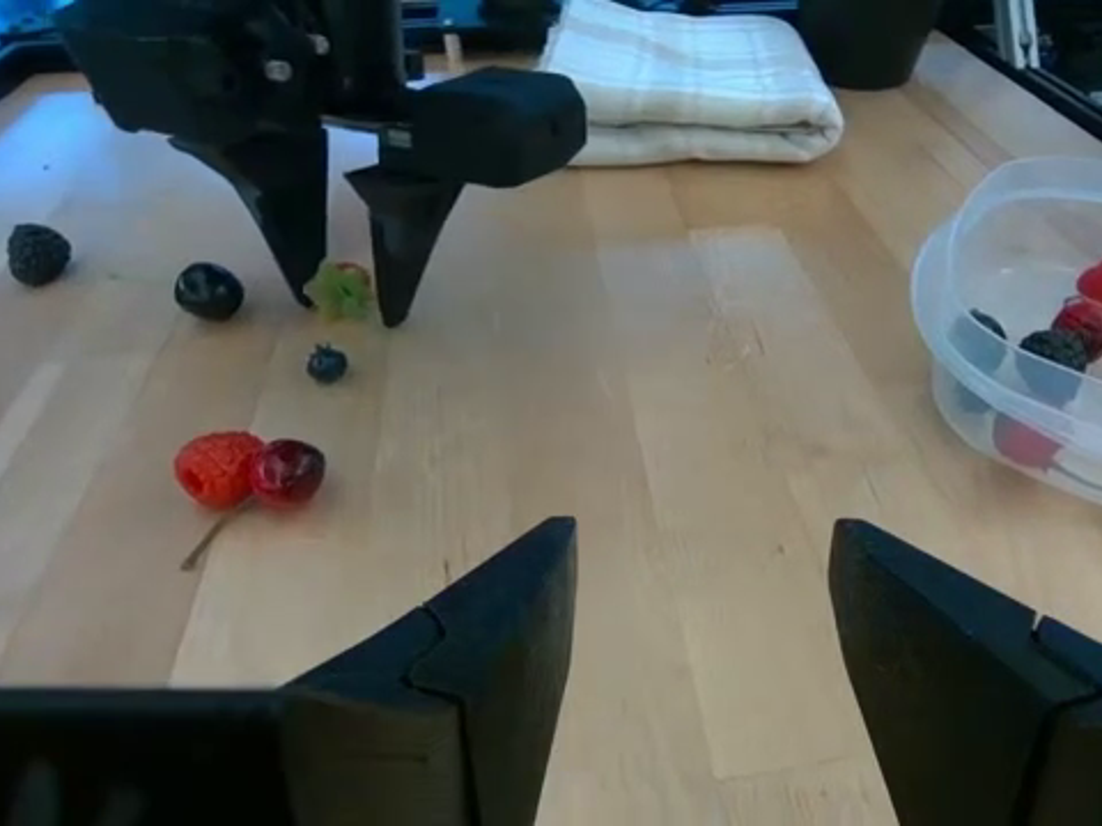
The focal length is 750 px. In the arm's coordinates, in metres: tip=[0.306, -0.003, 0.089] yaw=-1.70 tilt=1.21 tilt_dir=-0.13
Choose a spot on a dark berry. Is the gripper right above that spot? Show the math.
Dark berry: pixel (40, 251)
Going straight down, the gripper lands at: (689, 819)
Offset right in the picture: about -0.280 m
Offset up in the picture: about 0.228 m
Picture right, in the arm's axes = (cos(yaw), sin(yaw)) = (cos(-1.70), sin(-1.70)) = (-0.129, -0.992)
Picture up, in the arm's axes = (-sin(yaw), cos(yaw)) = (0.992, -0.129)
Move = offset right * picture right + offset up * picture up = -0.280 * (-0.129, -0.992) + 0.228 * (0.992, -0.129) = (0.262, 0.248) m
New position = tip + move = (0.306, -0.003) + (0.262, 0.248) = (0.568, 0.245) m
Distance to move = sqrt(0.262^2 + 0.248^2) = 0.361 m
Lined up (within 0.02 m)? 0.361 >= 0.02, so no
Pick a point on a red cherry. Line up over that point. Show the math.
Red cherry: pixel (290, 466)
Going straight down, the gripper lands at: (689, 819)
Offset right in the picture: about -0.122 m
Offset up in the picture: about 0.097 m
Picture right, in the arm's axes = (cos(yaw), sin(yaw)) = (cos(-1.70), sin(-1.70)) = (-0.129, -0.992)
Picture up, in the arm's axes = (-sin(yaw), cos(yaw)) = (0.992, -0.129)
Move = offset right * picture right + offset up * picture up = -0.122 * (-0.129, -0.992) + 0.097 * (0.992, -0.129) = (0.112, 0.109) m
New position = tip + move = (0.306, -0.003) + (0.112, 0.109) = (0.418, 0.106) m
Distance to move = sqrt(0.112^2 + 0.109^2) = 0.156 m
Lined up to begin with (within 0.02 m)? 0.156 >= 0.02, so no
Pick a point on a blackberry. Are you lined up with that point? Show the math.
Blackberry: pixel (1043, 377)
Going straight down, the gripper lands at: (689, 819)
Offset right in the picture: about 0.108 m
Offset up in the picture: about 0.103 m
Picture right, in the arm's axes = (cos(yaw), sin(yaw)) = (cos(-1.70), sin(-1.70)) = (-0.129, -0.992)
Picture up, in the arm's axes = (-sin(yaw), cos(yaw)) = (0.992, -0.129)
Move = offset right * picture right + offset up * picture up = 0.108 * (-0.129, -0.992) + 0.103 * (0.992, -0.129) = (0.088, -0.120) m
New position = tip + move = (0.306, -0.003) + (0.088, -0.120) = (0.394, -0.123) m
Distance to move = sqrt(0.088^2 + (-0.120)^2) = 0.149 m
Lined up (within 0.02 m)? 0.149 >= 0.02, so no
